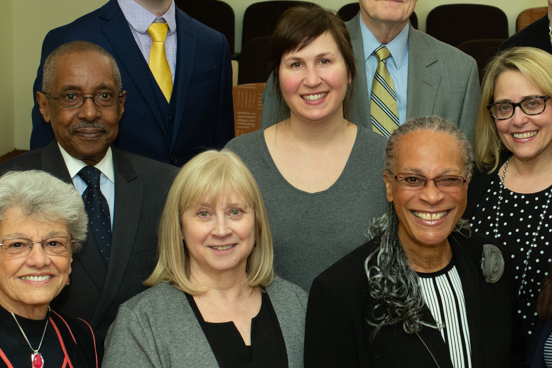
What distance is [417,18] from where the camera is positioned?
5.91 meters

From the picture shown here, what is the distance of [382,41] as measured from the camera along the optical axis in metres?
2.46

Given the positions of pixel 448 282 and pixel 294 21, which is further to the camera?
pixel 294 21

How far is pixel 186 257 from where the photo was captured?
1788mm

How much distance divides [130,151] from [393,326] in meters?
1.12

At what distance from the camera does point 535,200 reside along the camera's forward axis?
6.57 feet

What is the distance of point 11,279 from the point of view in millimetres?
1769

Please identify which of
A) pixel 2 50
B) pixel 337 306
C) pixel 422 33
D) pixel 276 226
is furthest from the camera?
pixel 2 50

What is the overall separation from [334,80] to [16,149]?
4.61 m

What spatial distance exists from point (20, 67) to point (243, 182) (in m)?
4.81

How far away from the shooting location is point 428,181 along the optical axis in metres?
1.63

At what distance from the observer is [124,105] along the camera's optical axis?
91.0 inches

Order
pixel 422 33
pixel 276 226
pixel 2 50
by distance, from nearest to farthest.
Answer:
pixel 276 226, pixel 422 33, pixel 2 50

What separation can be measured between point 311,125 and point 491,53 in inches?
62.7

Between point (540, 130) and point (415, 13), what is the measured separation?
4.14m

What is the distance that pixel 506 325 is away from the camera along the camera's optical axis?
169 cm

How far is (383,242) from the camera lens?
165cm

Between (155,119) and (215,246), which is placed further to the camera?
(155,119)

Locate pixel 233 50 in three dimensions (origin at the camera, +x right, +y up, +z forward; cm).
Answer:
(-28, 89, 608)

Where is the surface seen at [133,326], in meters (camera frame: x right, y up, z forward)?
(-0.26, -0.27, 1.70)

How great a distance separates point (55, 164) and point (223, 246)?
55cm

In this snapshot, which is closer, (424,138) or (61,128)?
(424,138)

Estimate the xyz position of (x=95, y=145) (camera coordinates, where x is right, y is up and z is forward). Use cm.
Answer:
(-40, 9, 207)
